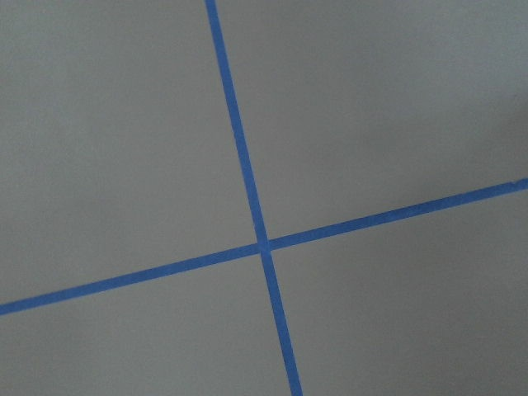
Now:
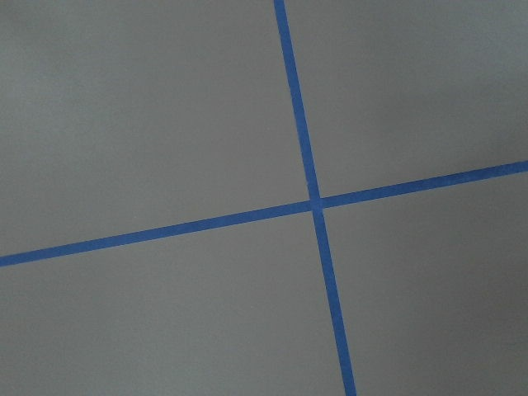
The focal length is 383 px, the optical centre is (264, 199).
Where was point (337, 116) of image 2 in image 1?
[280, 158]
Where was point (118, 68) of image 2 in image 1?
[61, 118]
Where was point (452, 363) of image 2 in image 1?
out of view
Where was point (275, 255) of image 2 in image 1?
[225, 301]
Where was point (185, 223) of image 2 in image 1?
[132, 272]
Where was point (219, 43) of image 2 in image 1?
[161, 90]
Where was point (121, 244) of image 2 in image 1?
[67, 298]
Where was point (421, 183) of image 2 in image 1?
[367, 220]
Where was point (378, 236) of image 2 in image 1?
[327, 276]
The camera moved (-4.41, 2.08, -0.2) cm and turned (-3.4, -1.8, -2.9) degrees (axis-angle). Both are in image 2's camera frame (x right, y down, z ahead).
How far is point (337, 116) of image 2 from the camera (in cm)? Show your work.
Match in image 1: (280, 158)
Lens distortion: small
Corrected for the turn = (280, 158) rotated by (3.4, 1.8, 2.9) degrees = (295, 136)
Shift in x = 295 − 337 = -42 px
Pixels from centre = 295 − 264 = 31 px
Depth = (focal length × move right − pixels from centre × move ahead) ÷ shift = (383 × (-4.41) − 31 × (-0.2)) ÷ (-42) = (-1689.03 − (-6.2)) ÷ (-42) = -1682.83 ÷ (-42) = 40.1 cm
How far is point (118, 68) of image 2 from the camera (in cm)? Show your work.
Match in image 1: (61, 118)
Lens distortion: small
Corrected for the turn = (61, 118) rotated by (3.4, 1.8, 2.9) degrees = (78, 85)
Shift in x = 78 − 118 = -40 px
Pixels from centre = 78 − 264 = -186 px
Depth = (focal length × move right − pixels from centre × move ahead) ÷ shift = (383 × (-4.41) − (-186) × (-0.2)) ÷ (-40) = (-1689.03 − 37.2) ÷ (-40) = -1726.23 ÷ (-40) = 43.2 cm
